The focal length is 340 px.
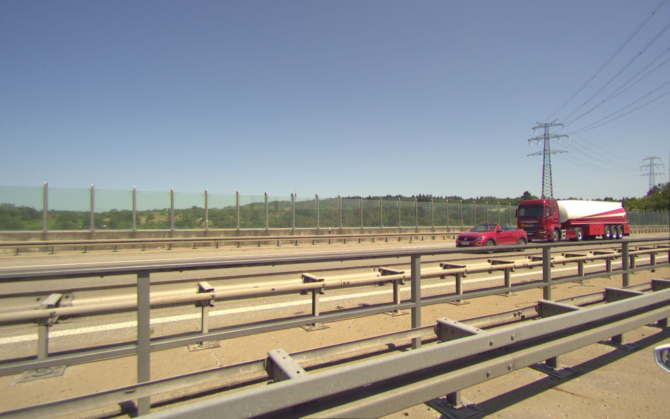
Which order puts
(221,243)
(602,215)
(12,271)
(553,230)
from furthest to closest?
(602,215), (553,230), (221,243), (12,271)

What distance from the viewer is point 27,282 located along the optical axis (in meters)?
8.58

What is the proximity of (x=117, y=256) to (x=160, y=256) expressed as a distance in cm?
203

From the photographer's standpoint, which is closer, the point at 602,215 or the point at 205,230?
the point at 205,230

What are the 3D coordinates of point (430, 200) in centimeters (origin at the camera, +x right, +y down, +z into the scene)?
(864, -105, 3210)

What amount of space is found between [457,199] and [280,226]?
62.3 feet

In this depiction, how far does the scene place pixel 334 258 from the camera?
13975 millimetres

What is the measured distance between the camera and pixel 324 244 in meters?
24.1

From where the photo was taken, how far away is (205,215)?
2198 centimetres

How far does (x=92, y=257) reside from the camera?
50.4ft

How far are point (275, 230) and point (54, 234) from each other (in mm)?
12214

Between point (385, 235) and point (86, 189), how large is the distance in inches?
820

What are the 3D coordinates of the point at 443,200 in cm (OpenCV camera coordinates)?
(1031, -105, 3347)

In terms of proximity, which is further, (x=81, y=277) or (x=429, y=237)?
(x=429, y=237)

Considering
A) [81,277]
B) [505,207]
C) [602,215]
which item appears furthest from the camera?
[505,207]

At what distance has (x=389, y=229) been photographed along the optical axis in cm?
2951

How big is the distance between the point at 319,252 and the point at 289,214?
9.14m

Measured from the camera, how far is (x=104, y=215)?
1920 cm

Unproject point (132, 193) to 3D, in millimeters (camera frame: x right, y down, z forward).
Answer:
(-11906, -1056, 19969)

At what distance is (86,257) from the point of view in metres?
15.3

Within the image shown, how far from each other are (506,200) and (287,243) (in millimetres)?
27401

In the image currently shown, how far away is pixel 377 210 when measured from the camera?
29431 mm

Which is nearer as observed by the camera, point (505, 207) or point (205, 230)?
point (205, 230)
